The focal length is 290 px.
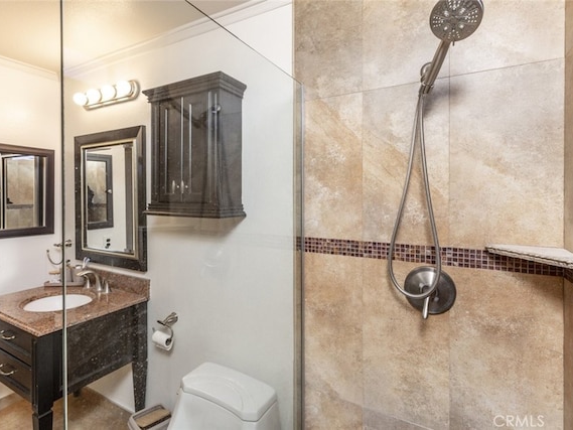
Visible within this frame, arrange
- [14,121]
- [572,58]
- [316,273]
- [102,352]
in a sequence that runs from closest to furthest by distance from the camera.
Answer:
[102,352]
[572,58]
[316,273]
[14,121]

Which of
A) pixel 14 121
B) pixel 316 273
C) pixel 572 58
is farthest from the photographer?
pixel 14 121

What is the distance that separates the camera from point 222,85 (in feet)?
3.46

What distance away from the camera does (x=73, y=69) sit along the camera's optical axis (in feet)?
2.21

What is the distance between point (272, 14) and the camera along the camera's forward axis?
1417mm

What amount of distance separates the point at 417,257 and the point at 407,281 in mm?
103

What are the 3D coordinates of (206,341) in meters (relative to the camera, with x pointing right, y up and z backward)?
(-0.28, -0.44, -1.01)

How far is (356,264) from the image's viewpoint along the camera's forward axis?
125cm

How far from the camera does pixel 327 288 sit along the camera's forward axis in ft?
4.32

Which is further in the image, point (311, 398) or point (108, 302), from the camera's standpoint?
point (311, 398)

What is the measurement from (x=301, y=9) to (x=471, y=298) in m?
1.42

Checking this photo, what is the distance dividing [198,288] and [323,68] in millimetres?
1059

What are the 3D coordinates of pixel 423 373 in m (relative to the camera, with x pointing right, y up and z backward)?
(0.53, -0.61, -1.13)

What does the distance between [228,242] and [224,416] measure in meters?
0.60

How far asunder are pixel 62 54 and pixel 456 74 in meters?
1.21

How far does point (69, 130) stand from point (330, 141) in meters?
0.95

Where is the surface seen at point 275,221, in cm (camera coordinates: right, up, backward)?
(-5, -3, -130)

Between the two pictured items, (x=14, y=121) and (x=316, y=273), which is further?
(x=14, y=121)

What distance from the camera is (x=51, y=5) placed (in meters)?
1.54

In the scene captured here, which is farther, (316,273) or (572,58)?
(316,273)

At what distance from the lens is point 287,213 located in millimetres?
1350

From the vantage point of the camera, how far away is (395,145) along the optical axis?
1.16 m

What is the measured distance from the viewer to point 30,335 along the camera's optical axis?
1342mm
